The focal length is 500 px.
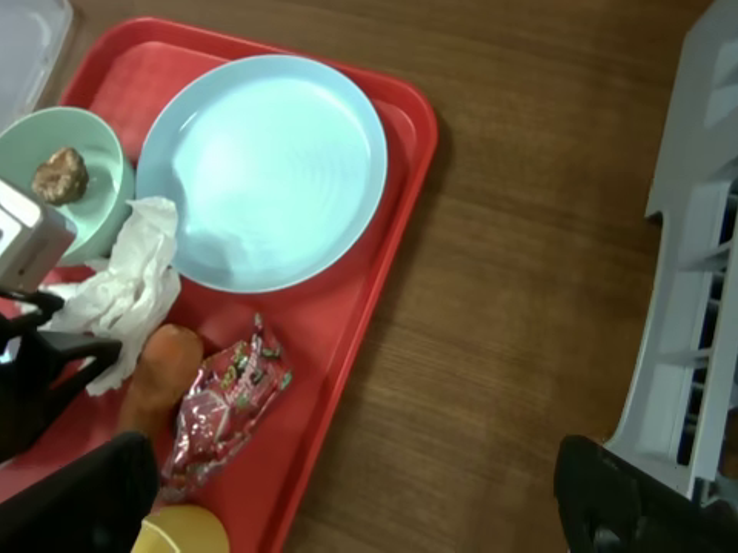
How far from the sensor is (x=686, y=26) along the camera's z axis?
37.5 cm

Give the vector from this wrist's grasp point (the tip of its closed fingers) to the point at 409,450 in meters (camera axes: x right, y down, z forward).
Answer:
(0.029, 0.077, 0.225)

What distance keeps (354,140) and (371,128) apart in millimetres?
17

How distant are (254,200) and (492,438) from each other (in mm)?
233

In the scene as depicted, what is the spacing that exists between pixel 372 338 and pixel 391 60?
21.9 centimetres

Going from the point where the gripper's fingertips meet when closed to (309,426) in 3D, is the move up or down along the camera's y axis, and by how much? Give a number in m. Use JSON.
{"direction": "down", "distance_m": 0.063}

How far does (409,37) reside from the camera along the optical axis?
396mm

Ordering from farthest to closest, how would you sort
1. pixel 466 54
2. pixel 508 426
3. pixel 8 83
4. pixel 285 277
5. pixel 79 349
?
pixel 8 83 > pixel 466 54 > pixel 285 277 > pixel 508 426 > pixel 79 349

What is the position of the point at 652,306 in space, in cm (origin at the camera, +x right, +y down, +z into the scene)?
(16.2, 1.7, 28.9)

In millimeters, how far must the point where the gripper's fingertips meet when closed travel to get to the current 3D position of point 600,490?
43

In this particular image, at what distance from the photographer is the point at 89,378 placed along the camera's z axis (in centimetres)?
28.1

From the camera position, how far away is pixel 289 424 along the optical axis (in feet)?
1.072

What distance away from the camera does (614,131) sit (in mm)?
360

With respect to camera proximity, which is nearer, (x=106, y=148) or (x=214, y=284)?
(x=214, y=284)

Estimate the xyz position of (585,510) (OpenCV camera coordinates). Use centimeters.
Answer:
(3.6, 3.9, 8.4)

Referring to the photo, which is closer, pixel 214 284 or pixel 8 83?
pixel 214 284

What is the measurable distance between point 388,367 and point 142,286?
6.64 inches

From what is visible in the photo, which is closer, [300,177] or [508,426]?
[508,426]

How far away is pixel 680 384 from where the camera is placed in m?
0.255

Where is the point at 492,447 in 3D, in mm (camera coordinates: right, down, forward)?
(77, 108, 316)

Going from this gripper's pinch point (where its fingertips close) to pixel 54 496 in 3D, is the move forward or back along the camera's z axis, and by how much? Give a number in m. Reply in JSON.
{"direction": "back", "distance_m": 0.030}

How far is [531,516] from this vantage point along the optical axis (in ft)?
0.998

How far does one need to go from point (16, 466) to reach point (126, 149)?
0.809ft

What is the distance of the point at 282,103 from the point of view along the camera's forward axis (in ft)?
1.255

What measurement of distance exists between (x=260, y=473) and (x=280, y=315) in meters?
0.104

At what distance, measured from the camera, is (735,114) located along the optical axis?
26.9 centimetres

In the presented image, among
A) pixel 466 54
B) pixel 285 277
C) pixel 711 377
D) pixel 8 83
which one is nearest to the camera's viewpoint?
pixel 711 377
